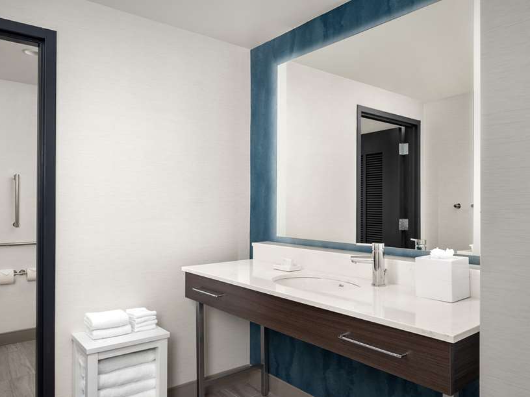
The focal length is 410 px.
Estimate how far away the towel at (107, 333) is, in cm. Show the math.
Opposite edges: (89, 335), (132, 329)
Real span ≈ 22.8 cm
Apparent span = sqrt((132 - 89)^2 + (335 - 329)^2) = 43 px
Depth = focal length * real span / apparent span = 410 * 22.8 / 43 = 217.4 cm
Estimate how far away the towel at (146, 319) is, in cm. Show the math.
Opposite edges: (131, 321), (156, 317)
Real span ≈ 13.9 cm
Apparent span = sqrt((156 - 131)^2 + (321 - 317)^2) = 25 px
Depth = focal length * real span / apparent span = 410 * 13.9 / 25 = 228.0 cm
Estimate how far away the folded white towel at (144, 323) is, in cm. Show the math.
Opposite edges: (133, 326), (157, 321)
Real span ≈ 13.6 cm
Apparent span = sqrt((157 - 133)^2 + (326 - 321)^2) = 25 px
Depth = focal length * real span / apparent span = 410 * 13.6 / 25 = 223.0 cm
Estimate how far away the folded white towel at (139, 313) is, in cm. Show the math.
Opposite edges: (127, 314), (155, 311)
Real span ≈ 15.6 cm
Apparent span = sqrt((155 - 127)^2 + (314 - 311)^2) = 28 px
Depth = focal length * real span / apparent span = 410 * 15.6 / 28 = 228.4 cm
